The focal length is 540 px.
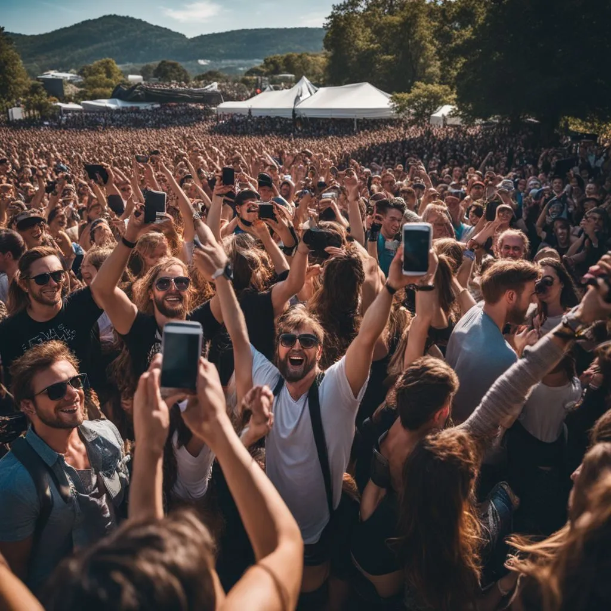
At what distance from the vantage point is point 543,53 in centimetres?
2431

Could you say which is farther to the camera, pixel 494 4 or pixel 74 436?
pixel 494 4

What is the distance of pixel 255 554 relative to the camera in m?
1.37

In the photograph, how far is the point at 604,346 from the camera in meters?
2.82

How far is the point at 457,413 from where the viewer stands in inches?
119

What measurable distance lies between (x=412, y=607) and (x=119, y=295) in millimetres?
2136

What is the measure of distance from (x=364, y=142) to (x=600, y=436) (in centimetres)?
2603

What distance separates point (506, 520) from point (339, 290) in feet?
5.15

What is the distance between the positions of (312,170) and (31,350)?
29.9 feet

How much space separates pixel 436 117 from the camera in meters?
34.5

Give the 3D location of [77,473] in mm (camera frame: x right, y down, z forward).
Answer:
(-958, 707, 2264)

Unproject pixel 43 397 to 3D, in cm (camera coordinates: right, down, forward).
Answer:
(-114, 40, 234)

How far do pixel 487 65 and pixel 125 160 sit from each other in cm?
1862

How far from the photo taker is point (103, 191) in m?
10.4

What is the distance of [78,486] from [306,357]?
3.69 ft

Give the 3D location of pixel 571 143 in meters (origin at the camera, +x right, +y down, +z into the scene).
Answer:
(11.32, -6.88, 22.84)

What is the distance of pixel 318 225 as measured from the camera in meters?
4.24

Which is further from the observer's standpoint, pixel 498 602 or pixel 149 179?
pixel 149 179

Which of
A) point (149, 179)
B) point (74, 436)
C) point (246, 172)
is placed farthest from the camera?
point (246, 172)

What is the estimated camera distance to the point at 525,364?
6.98 ft

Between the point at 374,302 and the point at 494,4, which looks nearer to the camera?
the point at 374,302

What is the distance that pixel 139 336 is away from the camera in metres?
3.19

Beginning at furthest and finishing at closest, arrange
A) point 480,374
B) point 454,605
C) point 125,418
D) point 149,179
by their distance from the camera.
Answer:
point 149,179
point 125,418
point 480,374
point 454,605
